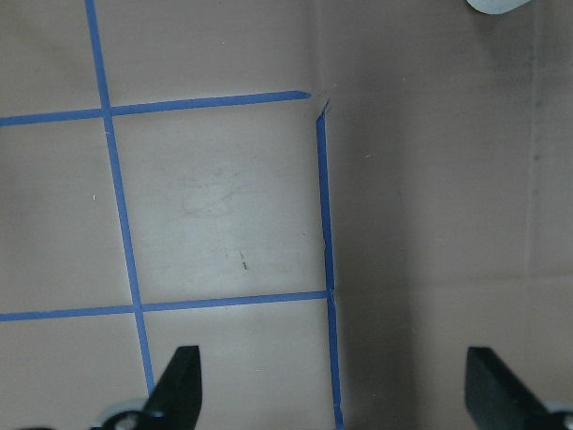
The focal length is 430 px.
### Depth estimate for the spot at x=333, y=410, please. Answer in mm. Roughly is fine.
565 millimetres.

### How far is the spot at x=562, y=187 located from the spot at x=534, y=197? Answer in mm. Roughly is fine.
34 millimetres.

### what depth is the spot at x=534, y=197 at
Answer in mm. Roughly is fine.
507 millimetres.

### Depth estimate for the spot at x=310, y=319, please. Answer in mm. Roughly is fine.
541 millimetres.

